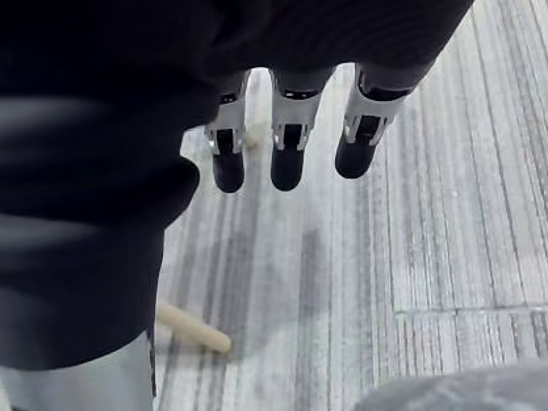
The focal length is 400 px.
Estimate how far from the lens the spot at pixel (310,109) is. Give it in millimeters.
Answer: About 157 mm.
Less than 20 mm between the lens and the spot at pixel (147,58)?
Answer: No.
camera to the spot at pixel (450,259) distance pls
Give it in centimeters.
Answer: About 45.6 cm.
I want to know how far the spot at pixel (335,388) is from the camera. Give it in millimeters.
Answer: About 429 mm.
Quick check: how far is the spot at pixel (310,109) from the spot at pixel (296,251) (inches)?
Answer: About 15.9 in.
